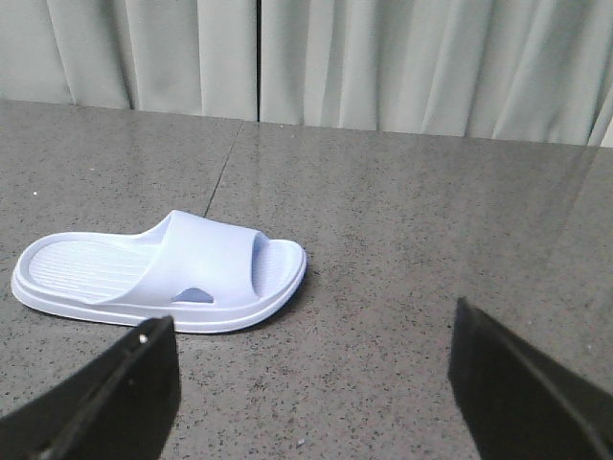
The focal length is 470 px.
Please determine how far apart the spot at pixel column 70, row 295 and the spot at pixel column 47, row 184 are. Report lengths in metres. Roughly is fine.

0.23

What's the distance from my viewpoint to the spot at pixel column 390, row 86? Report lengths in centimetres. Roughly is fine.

72

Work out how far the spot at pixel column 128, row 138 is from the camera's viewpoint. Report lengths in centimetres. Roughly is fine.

67

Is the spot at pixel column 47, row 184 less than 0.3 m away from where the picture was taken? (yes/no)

no

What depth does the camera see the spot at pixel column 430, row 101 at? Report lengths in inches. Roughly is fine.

28

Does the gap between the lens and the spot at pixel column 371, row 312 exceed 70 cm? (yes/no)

no

